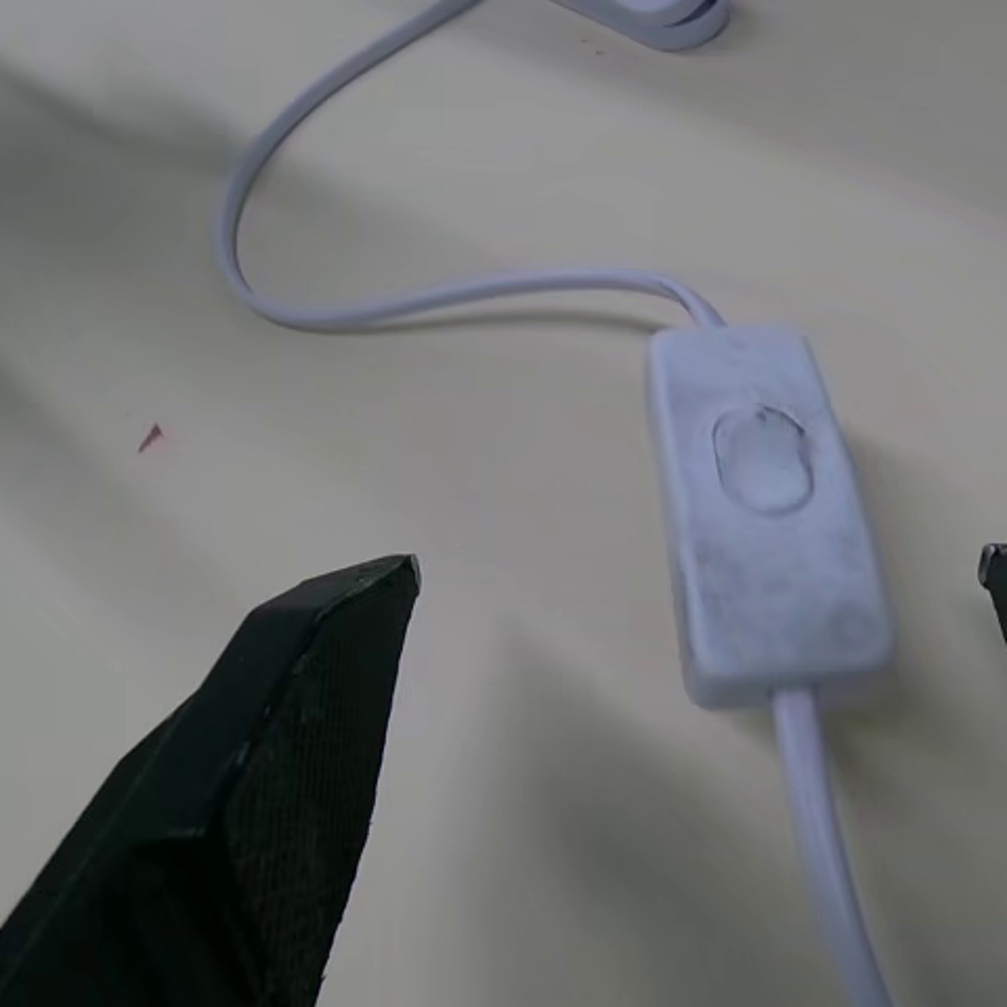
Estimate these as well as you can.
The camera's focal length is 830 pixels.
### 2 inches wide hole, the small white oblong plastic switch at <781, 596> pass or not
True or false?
True

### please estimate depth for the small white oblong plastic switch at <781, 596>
About 4.0 inches

